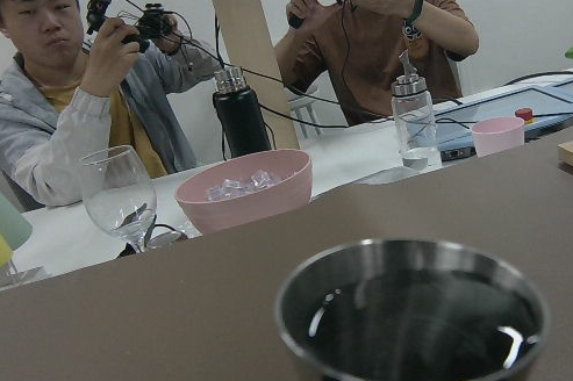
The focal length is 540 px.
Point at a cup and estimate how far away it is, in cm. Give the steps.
Position in the image: (503, 133)
Endpoints: (474, 140), (523, 128)
Size in the image = √((523 − 474)² + (140 − 128)²) = 50 px
Physical size ≈ 6.9 cm
Distance = focal length × physical size ÷ size in the image = 540 × 6.9 ÷ 50 = 74.5 cm
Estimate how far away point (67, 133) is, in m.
1.122
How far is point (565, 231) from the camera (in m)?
0.413
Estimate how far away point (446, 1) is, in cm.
155.2
